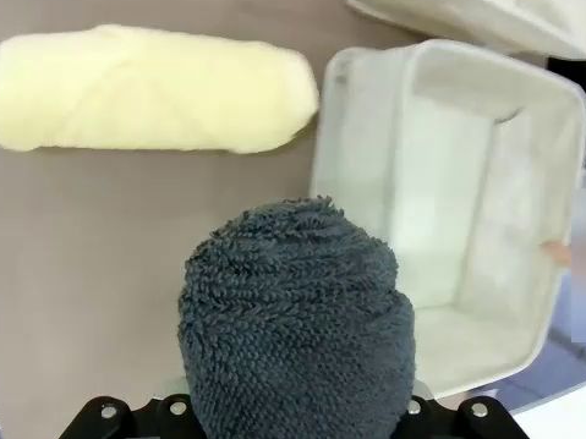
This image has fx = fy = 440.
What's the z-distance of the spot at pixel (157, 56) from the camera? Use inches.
10.1 in
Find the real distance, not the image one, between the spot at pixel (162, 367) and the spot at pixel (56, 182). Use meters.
0.194 m
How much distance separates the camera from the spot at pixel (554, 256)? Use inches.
15.0 in
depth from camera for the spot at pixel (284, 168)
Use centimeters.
37.9 cm
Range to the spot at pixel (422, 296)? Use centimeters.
46.9 cm
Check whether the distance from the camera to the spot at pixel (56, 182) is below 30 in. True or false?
true
